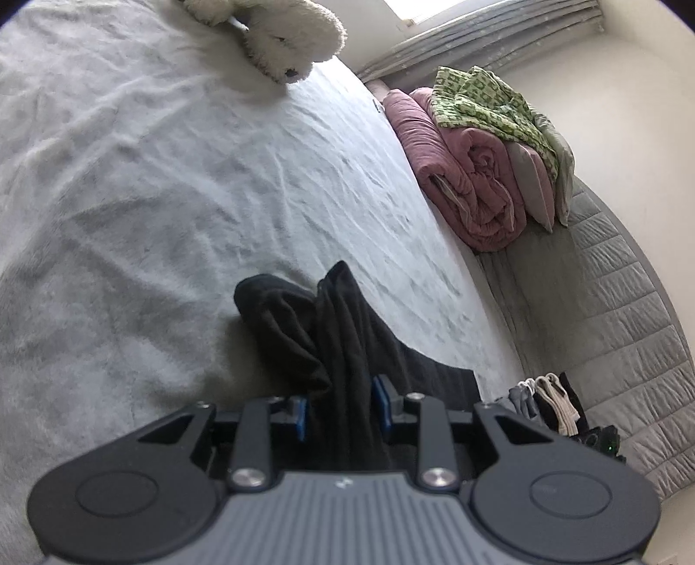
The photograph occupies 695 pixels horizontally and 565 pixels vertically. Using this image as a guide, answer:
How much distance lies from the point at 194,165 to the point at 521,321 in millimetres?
1073

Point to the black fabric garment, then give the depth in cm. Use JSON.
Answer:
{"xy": [339, 339], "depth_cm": 14.8}

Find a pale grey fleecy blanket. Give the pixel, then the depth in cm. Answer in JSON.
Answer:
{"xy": [183, 183], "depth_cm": 14.2}

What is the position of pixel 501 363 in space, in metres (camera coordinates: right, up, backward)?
(0.365, -0.134, -0.680)

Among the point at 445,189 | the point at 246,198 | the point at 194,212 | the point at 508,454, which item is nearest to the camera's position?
the point at 508,454

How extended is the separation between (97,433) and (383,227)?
371mm

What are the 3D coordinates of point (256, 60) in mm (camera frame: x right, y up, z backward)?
(-107, 299, -301)

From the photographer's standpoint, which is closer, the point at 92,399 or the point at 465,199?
the point at 92,399

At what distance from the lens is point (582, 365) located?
2.608ft

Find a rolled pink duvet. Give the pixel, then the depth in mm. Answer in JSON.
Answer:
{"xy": [469, 183], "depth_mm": 918}

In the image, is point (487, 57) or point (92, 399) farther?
point (487, 57)

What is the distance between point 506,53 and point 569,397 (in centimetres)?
255.9

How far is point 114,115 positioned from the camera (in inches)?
4.40

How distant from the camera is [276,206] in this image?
0.692ft

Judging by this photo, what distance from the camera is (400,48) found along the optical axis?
1.67m

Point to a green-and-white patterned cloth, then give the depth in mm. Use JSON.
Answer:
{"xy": [491, 100], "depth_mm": 922}

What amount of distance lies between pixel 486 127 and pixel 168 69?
956mm

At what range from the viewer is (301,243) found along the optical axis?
0.21m

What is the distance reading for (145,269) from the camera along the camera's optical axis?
0.358 ft

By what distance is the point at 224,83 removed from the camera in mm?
221

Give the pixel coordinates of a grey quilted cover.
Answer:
(630,304)

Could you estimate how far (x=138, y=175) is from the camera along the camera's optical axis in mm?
117
